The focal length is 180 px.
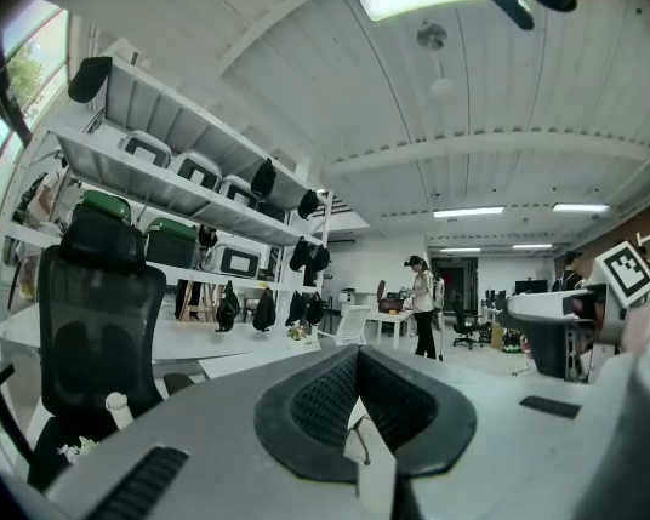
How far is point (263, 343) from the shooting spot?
1.160 meters

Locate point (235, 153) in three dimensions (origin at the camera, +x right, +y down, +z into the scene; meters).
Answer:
(-0.638, -0.734, 1.140)

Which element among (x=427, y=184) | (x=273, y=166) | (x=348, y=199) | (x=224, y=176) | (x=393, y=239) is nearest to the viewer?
(x=273, y=166)

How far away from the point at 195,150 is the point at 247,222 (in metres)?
0.669

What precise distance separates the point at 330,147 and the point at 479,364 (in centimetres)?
391.9

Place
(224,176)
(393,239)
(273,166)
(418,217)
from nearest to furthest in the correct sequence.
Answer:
(273,166) → (224,176) → (418,217) → (393,239)

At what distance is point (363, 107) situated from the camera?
62.99 inches

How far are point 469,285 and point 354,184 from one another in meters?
4.527

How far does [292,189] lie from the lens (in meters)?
1.570

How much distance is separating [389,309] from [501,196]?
295.9 cm

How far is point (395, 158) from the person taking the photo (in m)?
2.049

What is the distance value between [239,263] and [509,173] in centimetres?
360.1

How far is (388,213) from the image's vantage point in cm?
399.0

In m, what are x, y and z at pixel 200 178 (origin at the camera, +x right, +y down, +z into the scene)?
(-0.737, -0.466, 0.945)

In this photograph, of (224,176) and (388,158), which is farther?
(388,158)

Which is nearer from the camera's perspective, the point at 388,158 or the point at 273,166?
the point at 273,166

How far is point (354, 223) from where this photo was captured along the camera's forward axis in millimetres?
4662

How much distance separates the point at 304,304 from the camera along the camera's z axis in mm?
1352

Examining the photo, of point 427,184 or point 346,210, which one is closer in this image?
point 427,184

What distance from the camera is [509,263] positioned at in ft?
12.857

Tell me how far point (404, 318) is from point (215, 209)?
2.226 m

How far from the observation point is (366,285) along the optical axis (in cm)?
490.3

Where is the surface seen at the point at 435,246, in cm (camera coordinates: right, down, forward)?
(328.0, -40.2, 483.6)
